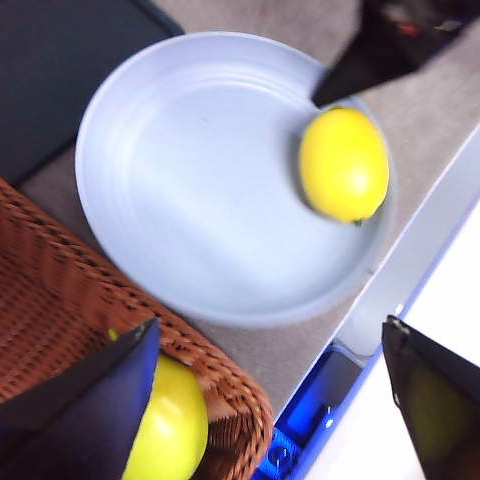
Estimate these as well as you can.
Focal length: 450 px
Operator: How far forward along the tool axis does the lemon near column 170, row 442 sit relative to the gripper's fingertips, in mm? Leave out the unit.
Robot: 91
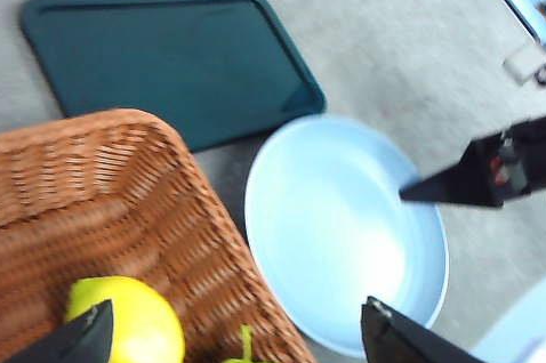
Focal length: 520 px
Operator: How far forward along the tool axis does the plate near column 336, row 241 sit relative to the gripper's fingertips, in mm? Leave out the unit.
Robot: 318
